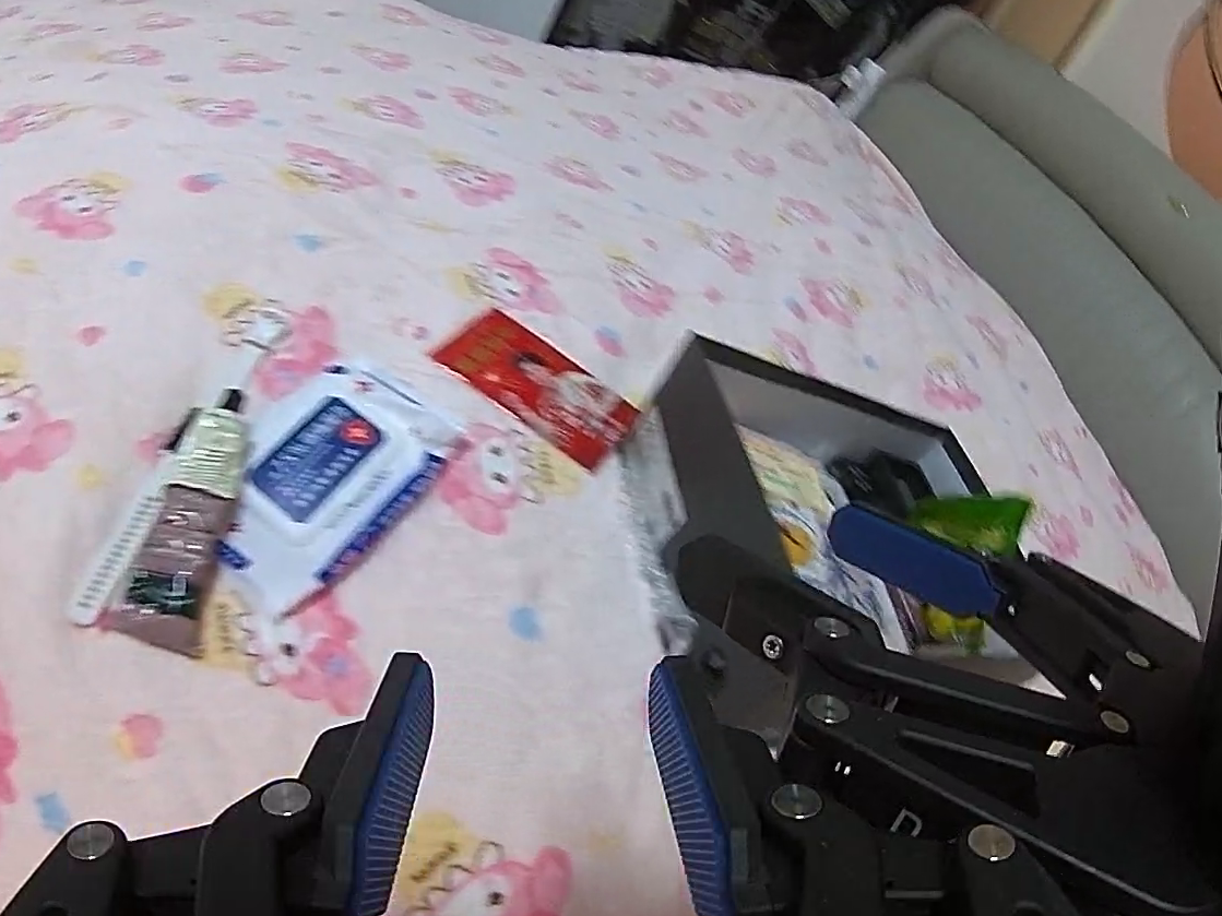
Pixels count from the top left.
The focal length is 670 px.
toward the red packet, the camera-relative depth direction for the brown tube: farther
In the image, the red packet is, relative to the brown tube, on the right.
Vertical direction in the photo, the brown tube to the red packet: up.
